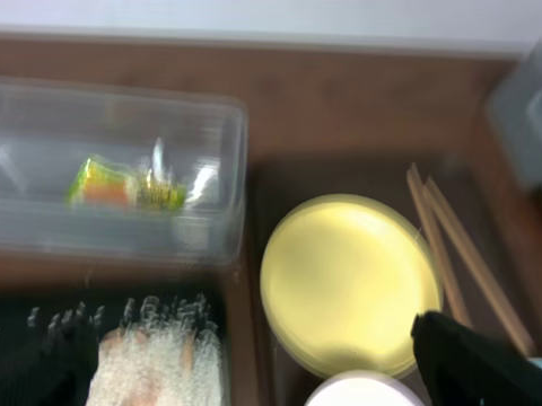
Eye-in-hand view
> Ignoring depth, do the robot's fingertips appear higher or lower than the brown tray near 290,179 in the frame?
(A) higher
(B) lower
B
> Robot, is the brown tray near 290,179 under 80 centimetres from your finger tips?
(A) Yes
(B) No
A
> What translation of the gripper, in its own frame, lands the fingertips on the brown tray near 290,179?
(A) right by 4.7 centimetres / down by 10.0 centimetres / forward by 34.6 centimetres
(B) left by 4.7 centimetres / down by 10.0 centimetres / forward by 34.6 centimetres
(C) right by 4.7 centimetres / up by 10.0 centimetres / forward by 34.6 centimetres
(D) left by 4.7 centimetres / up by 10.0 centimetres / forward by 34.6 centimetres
A
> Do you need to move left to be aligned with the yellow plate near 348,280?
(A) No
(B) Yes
A
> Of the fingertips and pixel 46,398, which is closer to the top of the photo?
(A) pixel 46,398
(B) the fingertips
B
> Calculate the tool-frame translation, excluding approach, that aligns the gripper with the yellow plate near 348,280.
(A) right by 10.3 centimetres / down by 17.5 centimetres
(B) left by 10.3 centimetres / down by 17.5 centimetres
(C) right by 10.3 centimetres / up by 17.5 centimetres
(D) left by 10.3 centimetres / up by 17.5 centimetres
A
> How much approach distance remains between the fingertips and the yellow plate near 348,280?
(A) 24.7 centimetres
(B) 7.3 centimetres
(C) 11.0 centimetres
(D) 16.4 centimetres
A
